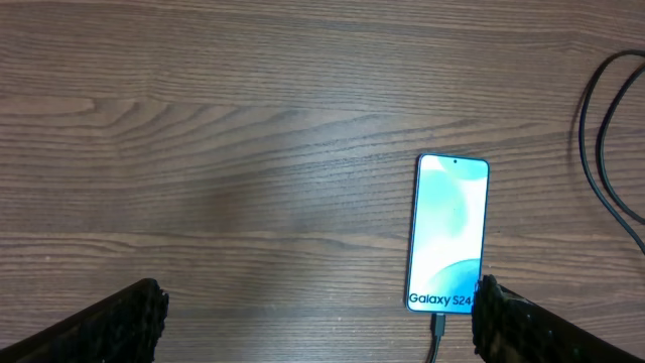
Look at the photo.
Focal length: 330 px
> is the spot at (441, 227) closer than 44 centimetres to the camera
Yes.
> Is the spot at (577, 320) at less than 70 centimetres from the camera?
Yes.
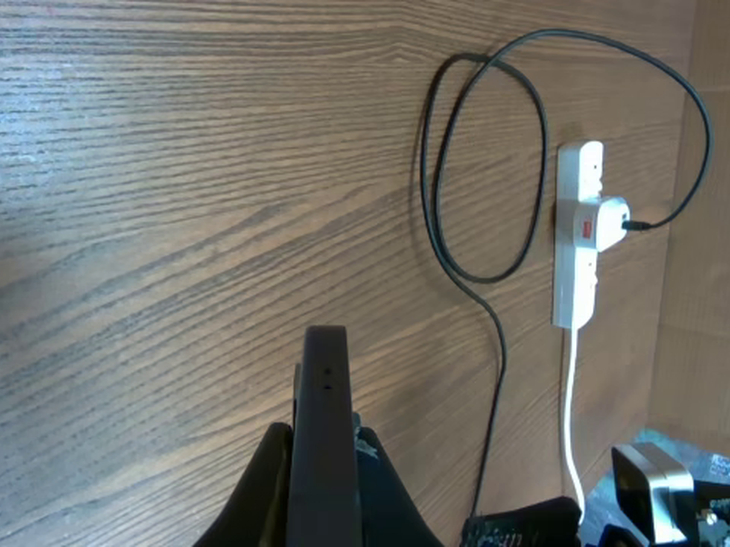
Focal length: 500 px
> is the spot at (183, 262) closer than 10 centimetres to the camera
No.
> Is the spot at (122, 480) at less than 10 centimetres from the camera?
No.
